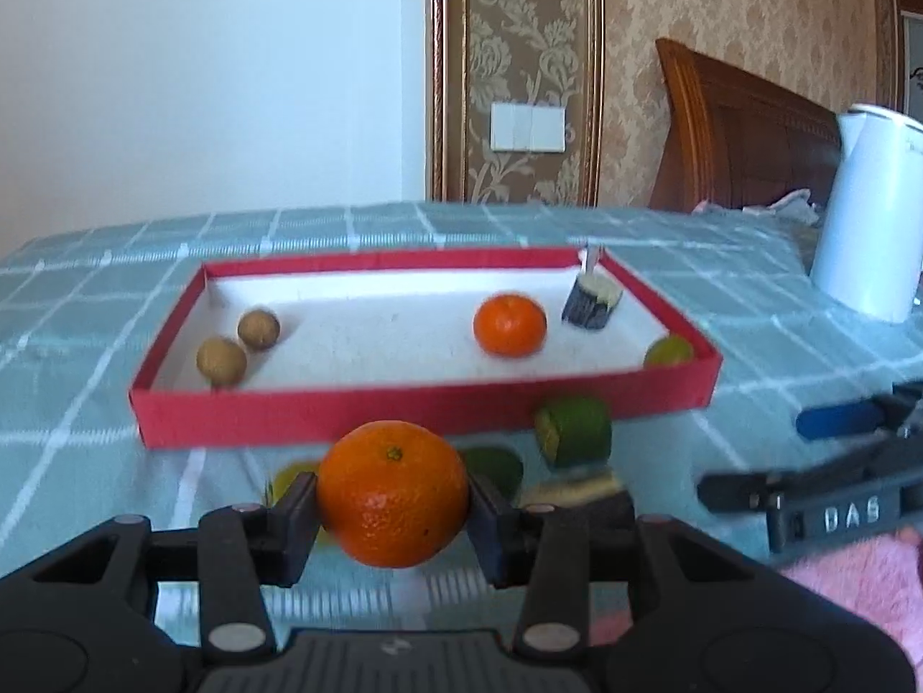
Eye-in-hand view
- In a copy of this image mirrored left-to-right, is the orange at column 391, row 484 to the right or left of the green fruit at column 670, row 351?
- Right
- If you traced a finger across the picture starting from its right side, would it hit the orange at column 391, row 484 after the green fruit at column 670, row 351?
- Yes
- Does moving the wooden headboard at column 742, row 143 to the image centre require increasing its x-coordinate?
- No
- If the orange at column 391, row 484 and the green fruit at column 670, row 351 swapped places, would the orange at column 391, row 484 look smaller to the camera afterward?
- Yes
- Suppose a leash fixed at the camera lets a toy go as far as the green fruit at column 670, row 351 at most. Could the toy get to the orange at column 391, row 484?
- Yes
